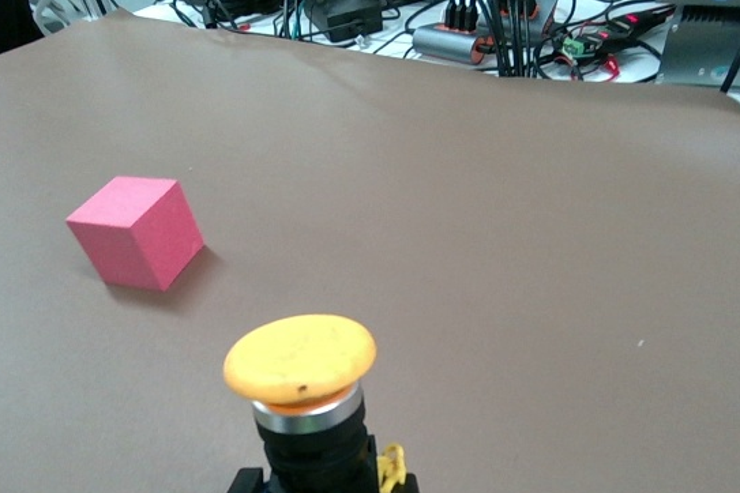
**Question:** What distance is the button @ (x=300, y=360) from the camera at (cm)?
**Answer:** Approximately 12.2 cm.

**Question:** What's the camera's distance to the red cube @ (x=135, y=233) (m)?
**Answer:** I'd estimate 0.351 m.

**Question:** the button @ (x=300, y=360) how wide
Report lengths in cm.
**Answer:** I'd say 3.7 cm.

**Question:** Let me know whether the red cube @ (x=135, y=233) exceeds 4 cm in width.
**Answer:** Yes.

